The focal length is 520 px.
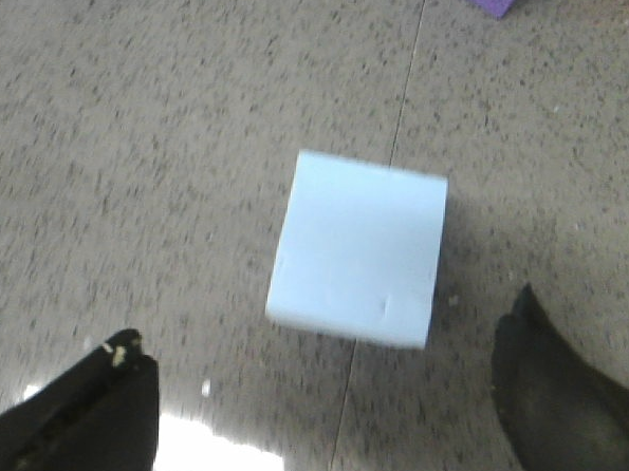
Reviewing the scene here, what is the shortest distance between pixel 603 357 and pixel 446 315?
0.238 ft

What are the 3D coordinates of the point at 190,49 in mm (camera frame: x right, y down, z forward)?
(-66, -100, 278)

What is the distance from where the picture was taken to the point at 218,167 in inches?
10.32

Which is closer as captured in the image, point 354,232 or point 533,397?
point 533,397

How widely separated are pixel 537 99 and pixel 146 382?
246 millimetres

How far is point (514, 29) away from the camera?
0.284 m

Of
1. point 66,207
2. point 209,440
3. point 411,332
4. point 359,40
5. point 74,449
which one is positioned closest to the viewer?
point 74,449

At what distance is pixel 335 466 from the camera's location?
0.758 feet

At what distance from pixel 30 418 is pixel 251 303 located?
0.551 ft

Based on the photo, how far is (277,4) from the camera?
0.285 m

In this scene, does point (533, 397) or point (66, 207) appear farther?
point (66, 207)

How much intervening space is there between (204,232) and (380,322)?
0.351ft

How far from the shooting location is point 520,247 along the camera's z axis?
25.5 centimetres

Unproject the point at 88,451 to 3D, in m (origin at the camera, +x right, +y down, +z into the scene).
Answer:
(-0.037, 0.036, 0.088)

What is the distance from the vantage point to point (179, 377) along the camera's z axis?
23.8cm

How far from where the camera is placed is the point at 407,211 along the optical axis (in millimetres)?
197

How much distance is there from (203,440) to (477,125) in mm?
202

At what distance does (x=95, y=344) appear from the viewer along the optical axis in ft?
0.789

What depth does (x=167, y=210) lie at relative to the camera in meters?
0.256

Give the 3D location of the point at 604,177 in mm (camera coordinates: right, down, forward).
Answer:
(146, -29, 264)

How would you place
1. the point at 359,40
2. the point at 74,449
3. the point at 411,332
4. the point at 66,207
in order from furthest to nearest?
the point at 359,40 → the point at 66,207 → the point at 411,332 → the point at 74,449

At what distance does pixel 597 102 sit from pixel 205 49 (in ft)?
0.686

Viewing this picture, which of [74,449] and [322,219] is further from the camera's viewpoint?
[322,219]
